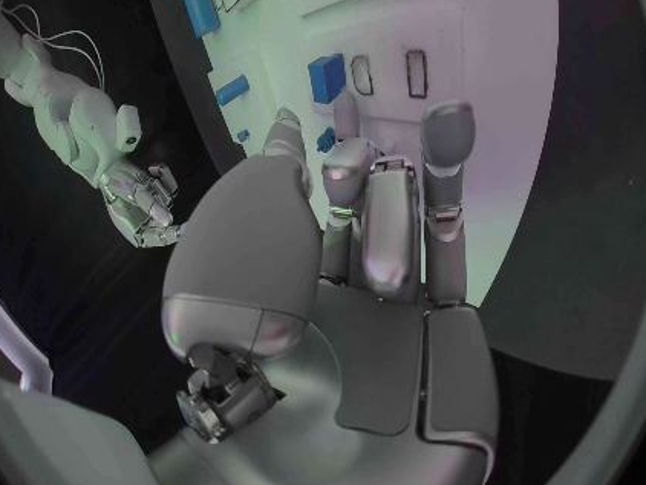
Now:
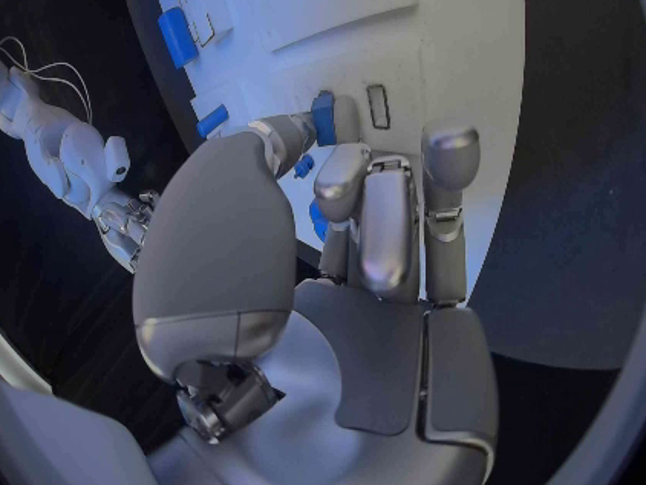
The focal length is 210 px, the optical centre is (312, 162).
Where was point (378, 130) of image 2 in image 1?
[414, 100]
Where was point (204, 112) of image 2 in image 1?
[221, 83]
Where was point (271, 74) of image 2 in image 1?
[300, 40]
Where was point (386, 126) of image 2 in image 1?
[423, 95]
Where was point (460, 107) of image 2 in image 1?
[497, 80]
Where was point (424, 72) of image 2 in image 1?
[464, 42]
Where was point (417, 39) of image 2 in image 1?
[458, 7]
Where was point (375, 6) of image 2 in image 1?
out of view
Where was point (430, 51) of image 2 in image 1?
[471, 20]
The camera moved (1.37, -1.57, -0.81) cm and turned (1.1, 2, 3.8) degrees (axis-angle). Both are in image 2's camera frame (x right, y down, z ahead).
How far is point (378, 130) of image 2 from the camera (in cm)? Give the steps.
Match in image 1: (414, 100)
Lens distortion: too large to triangulate
Depth ≈ 12.5 cm
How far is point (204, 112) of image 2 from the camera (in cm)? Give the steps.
Match in image 1: (221, 83)
Lens distortion: too large to triangulate
Depth ≈ 27.6 cm
